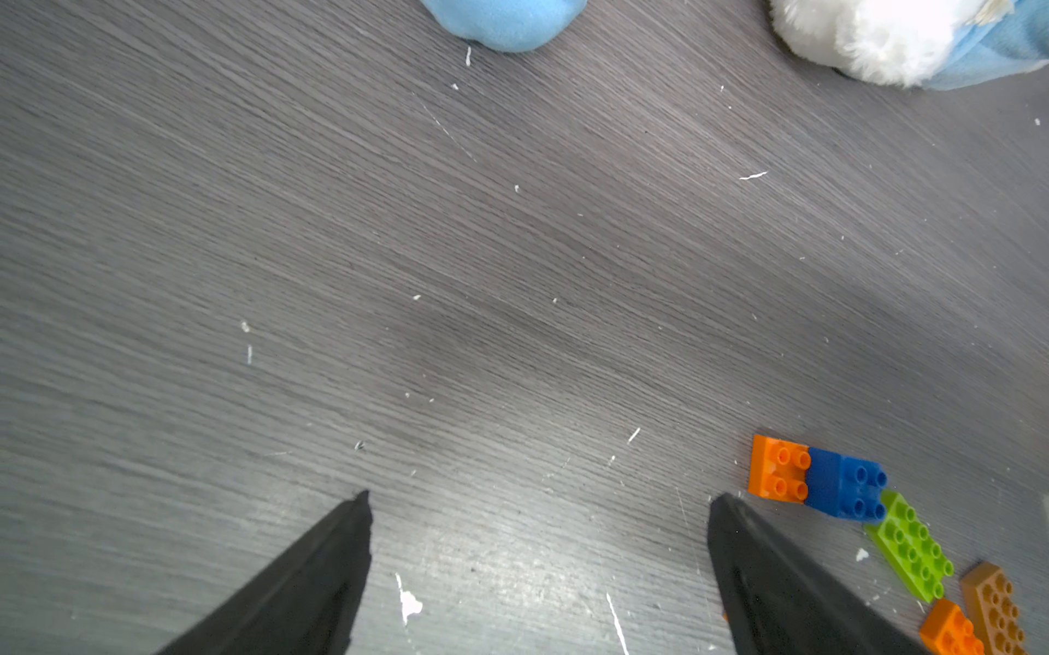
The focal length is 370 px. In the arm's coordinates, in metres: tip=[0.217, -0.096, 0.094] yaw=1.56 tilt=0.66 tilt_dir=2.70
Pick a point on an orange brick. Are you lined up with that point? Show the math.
Orange brick: pixel (781, 460)
Spot straight below the gripper: (478, 453)
Error right in the picture ≈ 0.173 m
Error up in the picture ≈ -0.013 m
Picture right, in the arm's axes = (cos(yaw), sin(yaw)) = (cos(1.56), sin(1.56)) = (0.011, 1.000)
Picture up, in the arm's axes = (-sin(yaw), cos(yaw)) = (-1.000, 0.011)
Move = error right × picture right + error up × picture up = 0.173 × (0.011, 1.000) + (-0.013) × (-1.000, 0.011) = (0.015, 0.173) m
New position = tip + move = (0.217, -0.096) + (0.015, 0.173) = (0.232, 0.077) m
Length of the move = √(0.015² + 0.173²) = 0.174 m
Lined up (within 0.02 m)? 0.174 ≥ 0.02, so no
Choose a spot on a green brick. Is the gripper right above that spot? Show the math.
Green brick: pixel (912, 551)
Spot straight below the gripper: (478, 453)
Error right in the picture ≈ 0.278 m
Error up in the picture ≈ -0.074 m
Picture right, in the arm's axes = (cos(yaw), sin(yaw)) = (cos(1.56), sin(1.56)) = (0.011, 1.000)
Picture up, in the arm's axes = (-sin(yaw), cos(yaw)) = (-1.000, 0.011)
Move = error right × picture right + error up × picture up = 0.278 × (0.011, 1.000) + (-0.074) × (-1.000, 0.011) = (0.077, 0.277) m
New position = tip + move = (0.217, -0.096) + (0.077, 0.277) = (0.294, 0.181) m
Length of the move = √(0.077² + 0.277²) = 0.288 m
Lined up (within 0.02 m)? 0.288 ≥ 0.02, so no
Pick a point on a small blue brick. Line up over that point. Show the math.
Small blue brick: pixel (847, 483)
Spot straight below the gripper: (478, 453)
Error right in the picture ≈ 0.197 m
Error up in the picture ≈ -0.023 m
Picture right, in the arm's axes = (cos(yaw), sin(yaw)) = (cos(1.56), sin(1.56)) = (0.011, 1.000)
Picture up, in the arm's axes = (-sin(yaw), cos(yaw)) = (-1.000, 0.011)
Move = error right × picture right + error up × picture up = 0.197 × (0.011, 1.000) + (-0.023) × (-1.000, 0.011) = (0.025, 0.197) m
New position = tip + move = (0.217, -0.096) + (0.025, 0.197) = (0.242, 0.101) m
Length of the move = √(0.025² + 0.197²) = 0.199 m
Lined up already (within 0.02 m)? 0.199 ≥ 0.02, so no
